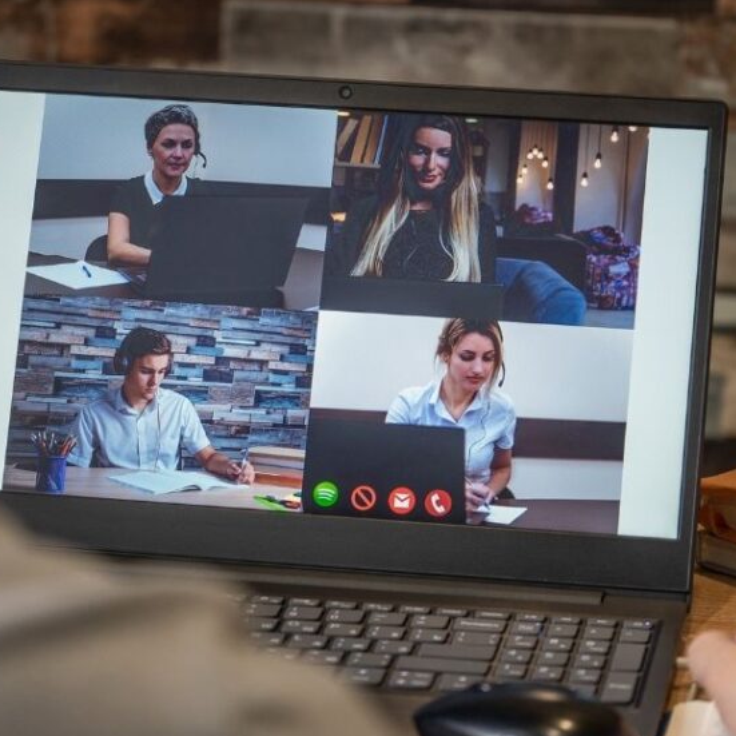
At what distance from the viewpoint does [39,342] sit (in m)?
1.04

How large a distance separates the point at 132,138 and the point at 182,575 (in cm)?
29

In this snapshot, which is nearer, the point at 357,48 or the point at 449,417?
the point at 449,417

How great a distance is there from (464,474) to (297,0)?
947mm

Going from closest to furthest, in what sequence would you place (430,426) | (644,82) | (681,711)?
(681,711), (430,426), (644,82)

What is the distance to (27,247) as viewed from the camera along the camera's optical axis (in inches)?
41.4

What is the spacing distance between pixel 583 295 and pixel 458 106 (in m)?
0.15

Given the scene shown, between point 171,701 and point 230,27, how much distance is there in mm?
1498

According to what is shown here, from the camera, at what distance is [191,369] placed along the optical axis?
40.6 inches

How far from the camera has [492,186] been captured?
1.04 metres

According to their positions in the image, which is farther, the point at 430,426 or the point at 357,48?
the point at 357,48

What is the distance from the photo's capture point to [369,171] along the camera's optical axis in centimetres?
105

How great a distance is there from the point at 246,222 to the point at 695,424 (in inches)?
12.1

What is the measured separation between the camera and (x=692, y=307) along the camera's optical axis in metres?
1.03

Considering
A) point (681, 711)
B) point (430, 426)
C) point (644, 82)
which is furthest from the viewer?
point (644, 82)

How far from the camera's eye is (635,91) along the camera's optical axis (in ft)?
5.90

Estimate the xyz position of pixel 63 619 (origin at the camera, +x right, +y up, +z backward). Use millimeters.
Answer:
(-77, -63, -412)

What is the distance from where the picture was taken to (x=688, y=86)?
1.78 meters

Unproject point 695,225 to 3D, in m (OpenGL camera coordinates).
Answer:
(0.21, 0.09, -1.03)

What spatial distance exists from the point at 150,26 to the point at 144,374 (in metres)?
0.90

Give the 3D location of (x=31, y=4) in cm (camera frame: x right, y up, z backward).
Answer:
(-39, 42, -185)

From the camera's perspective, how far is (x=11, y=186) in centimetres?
106

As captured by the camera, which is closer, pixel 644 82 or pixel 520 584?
pixel 520 584
